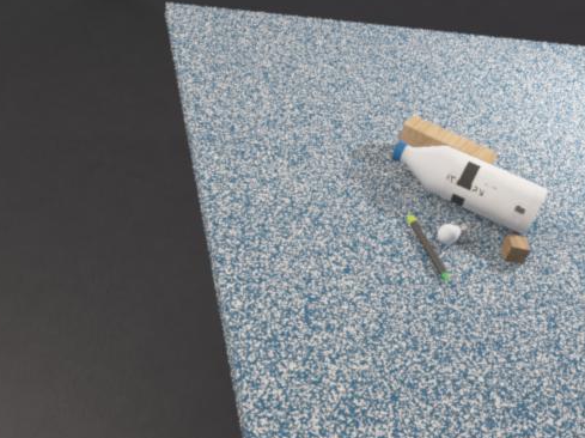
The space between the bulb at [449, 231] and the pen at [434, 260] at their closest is 1.6 centimeters.
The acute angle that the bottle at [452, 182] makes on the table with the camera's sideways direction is 30 degrees.
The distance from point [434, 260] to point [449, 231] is 5.0 centimeters.
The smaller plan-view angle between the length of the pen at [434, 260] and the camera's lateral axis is 75 degrees.
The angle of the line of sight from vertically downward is 51 degrees.
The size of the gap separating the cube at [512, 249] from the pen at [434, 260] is 9.8 centimeters.
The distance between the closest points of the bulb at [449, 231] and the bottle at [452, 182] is 4.4 centimeters.
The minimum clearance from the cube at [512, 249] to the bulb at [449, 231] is 5.3 centimeters.
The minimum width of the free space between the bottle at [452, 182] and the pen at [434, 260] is 6.3 centimeters.
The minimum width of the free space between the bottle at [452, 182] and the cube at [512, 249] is 2.0 centimeters.
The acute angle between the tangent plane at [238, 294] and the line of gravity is 90 degrees.
